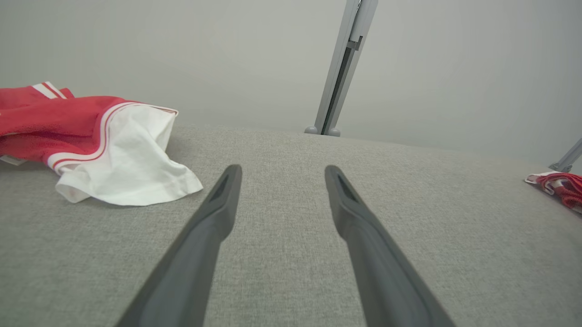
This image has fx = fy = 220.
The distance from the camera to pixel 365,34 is 0.553 metres.
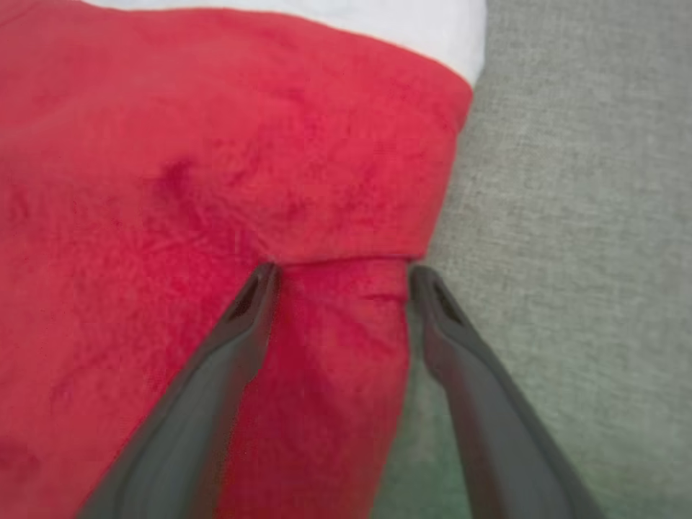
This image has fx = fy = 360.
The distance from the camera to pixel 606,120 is 0.100 metres.
